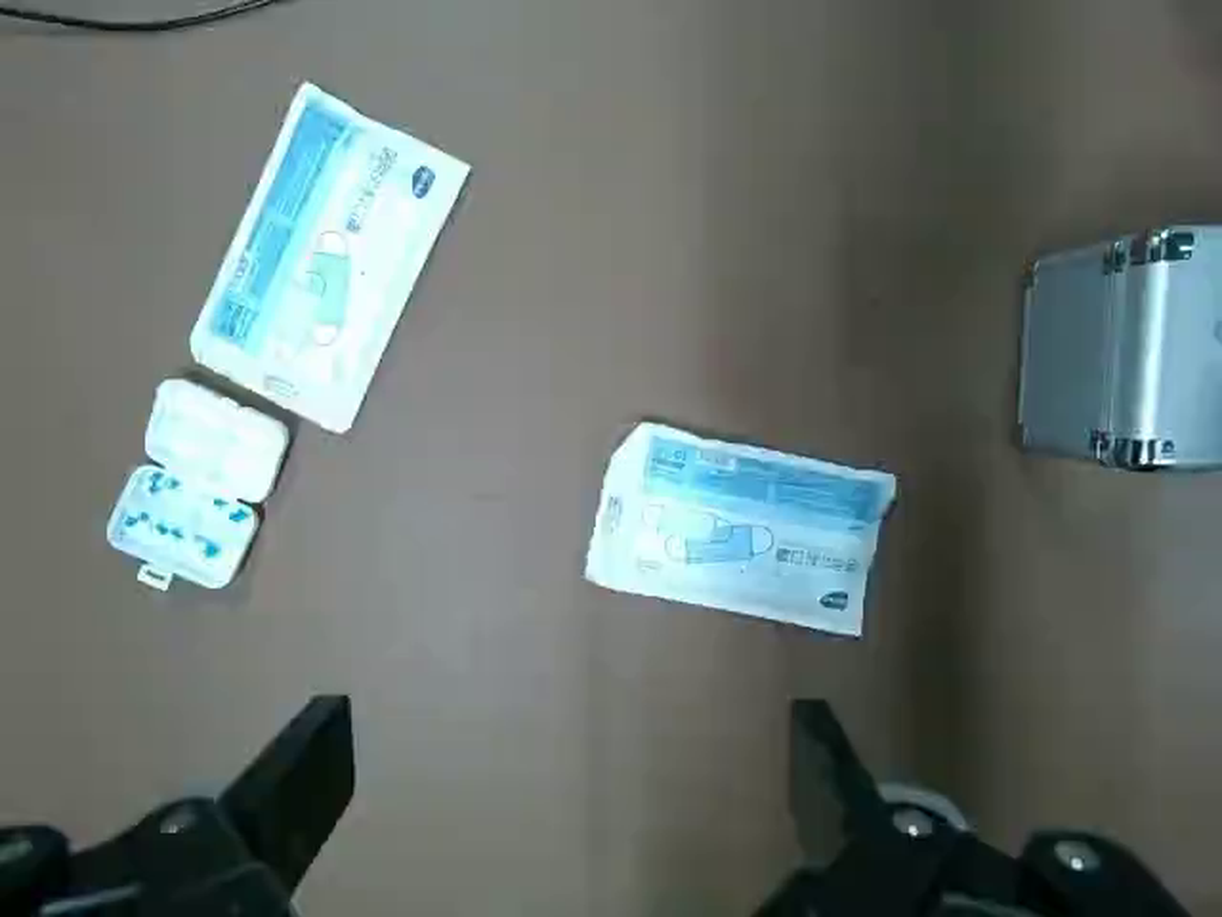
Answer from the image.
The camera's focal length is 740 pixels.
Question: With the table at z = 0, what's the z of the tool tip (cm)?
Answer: 47.9

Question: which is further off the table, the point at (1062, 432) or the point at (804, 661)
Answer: point at (1062, 432)

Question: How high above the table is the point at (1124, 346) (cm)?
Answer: 13.1

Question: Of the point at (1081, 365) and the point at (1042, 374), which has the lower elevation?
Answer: point at (1042, 374)

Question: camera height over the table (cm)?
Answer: 62.8

